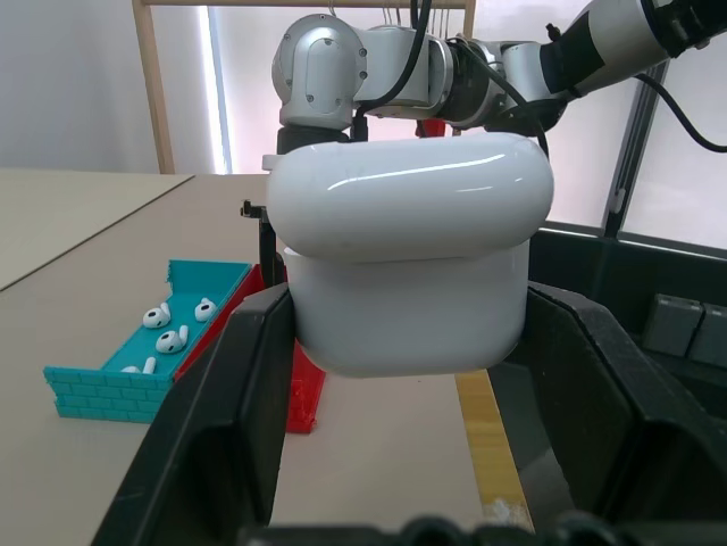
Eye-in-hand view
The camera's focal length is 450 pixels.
Query: I want to know how far the white case located at [409, 267] is from the surface at [70, 394]. Tell me briefly.
Result: That's roughly 23.0 cm.
Query: What depth would a depth sensor at the camera report for the white case located at [409, 267]? Tell me briefly.
Result: Around 8.4 cm.
Query: Give me the range from the camera to the surface at [645, 24]. Tell me briefly.
Result: Its depth is about 28.2 cm.
